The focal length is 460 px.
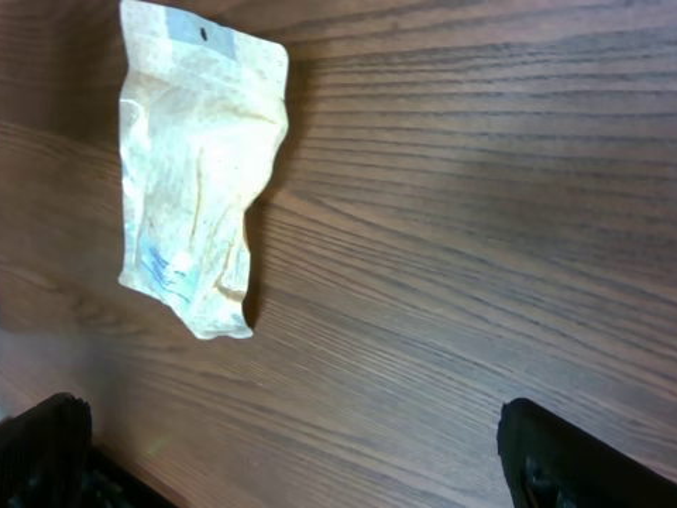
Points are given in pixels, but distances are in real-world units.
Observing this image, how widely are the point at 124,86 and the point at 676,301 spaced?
0.35m

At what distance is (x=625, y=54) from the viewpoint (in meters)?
0.20

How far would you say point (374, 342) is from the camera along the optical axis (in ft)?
0.99

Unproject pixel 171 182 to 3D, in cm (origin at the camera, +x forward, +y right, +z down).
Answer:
(31.1, -11.7, -5.0)

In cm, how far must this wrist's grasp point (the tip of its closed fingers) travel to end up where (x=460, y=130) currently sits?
19.1

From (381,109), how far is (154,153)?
165 mm

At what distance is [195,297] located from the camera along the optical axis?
0.32 meters

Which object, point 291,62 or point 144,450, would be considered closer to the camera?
point 291,62

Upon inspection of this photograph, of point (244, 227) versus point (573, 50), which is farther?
point (244, 227)

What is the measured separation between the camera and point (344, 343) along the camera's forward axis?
313 millimetres

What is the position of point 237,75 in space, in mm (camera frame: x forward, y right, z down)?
(267, -60, -106)

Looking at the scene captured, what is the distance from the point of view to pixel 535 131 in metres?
0.23

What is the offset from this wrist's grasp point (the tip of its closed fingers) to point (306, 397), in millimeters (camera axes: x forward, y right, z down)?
(249, -17, 73)

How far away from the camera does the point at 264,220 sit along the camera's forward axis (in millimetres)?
316

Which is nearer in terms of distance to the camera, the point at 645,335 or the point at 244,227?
the point at 645,335

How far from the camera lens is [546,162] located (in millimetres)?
228

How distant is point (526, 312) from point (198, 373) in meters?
0.28

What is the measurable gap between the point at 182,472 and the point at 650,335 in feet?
1.38

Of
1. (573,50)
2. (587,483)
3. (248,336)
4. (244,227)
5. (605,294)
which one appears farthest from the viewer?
(248,336)

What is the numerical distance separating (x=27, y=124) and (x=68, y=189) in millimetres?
78

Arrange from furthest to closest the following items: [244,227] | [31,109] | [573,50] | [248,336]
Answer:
[31,109], [248,336], [244,227], [573,50]

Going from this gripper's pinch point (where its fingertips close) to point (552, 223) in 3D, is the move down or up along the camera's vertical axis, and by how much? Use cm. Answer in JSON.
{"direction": "up", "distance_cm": 5.0}

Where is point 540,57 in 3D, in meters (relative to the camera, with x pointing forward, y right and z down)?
(0.217, 0.093, -0.091)

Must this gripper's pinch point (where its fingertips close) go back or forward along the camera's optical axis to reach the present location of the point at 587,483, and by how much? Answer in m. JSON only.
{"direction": "back", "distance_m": 0.022}

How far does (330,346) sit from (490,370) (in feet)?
0.34

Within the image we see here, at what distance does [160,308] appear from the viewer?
15.59 inches

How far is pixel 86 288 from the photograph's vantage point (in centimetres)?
44.4
